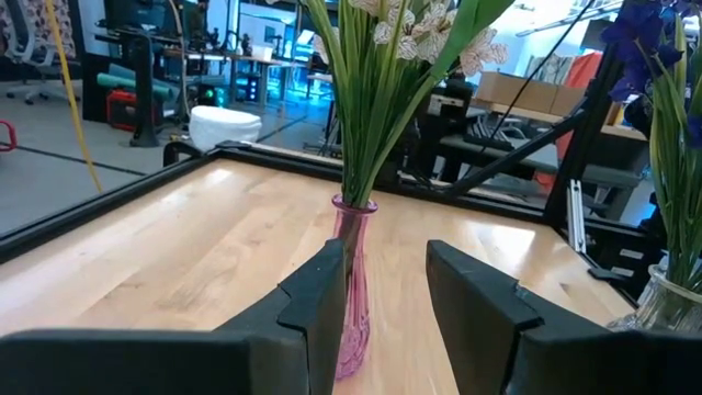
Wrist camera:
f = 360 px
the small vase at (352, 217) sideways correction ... 1 centimetre left
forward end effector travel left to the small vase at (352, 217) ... 8 centimetres
